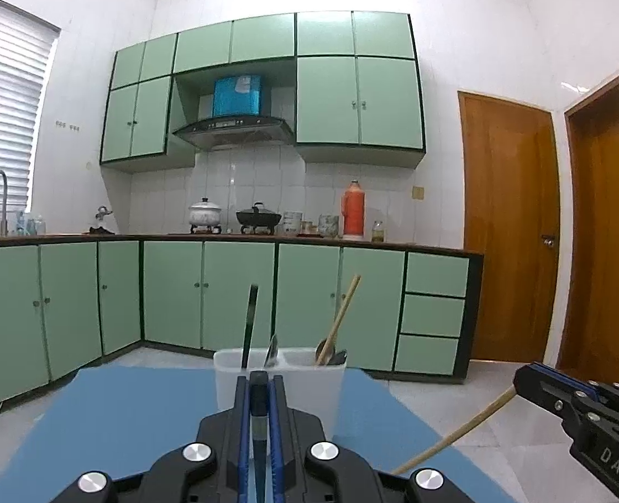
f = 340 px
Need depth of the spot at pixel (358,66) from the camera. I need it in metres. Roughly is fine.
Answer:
1.9 m
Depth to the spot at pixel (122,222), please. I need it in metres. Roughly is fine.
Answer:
2.5 m
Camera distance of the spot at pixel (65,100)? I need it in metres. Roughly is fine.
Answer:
1.8 m
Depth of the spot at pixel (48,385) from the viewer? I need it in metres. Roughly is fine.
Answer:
1.2 m
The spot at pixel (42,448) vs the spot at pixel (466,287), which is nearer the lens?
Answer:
the spot at pixel (42,448)
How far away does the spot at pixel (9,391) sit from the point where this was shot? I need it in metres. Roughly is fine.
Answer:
1.0 m
